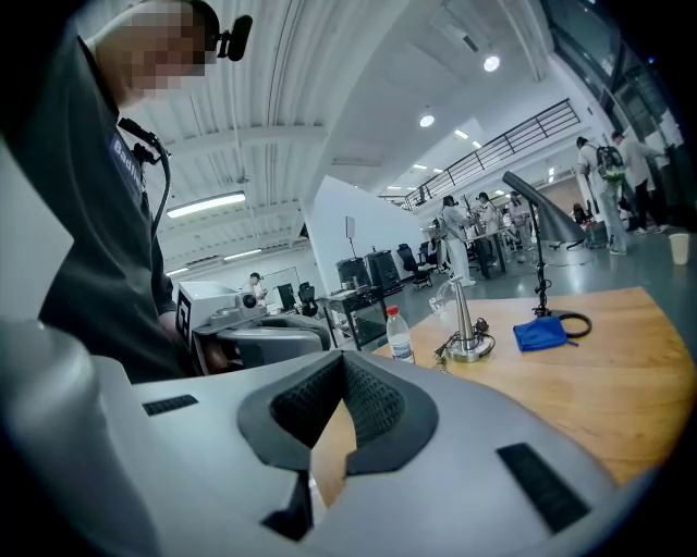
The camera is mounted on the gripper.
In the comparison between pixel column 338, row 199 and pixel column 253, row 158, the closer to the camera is pixel column 253, row 158.
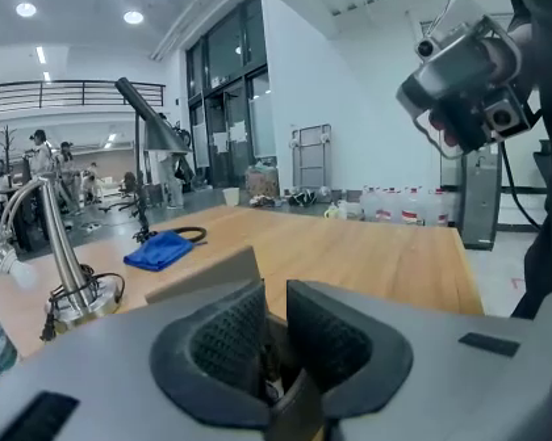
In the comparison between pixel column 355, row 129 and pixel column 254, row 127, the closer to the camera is pixel column 355, row 129.
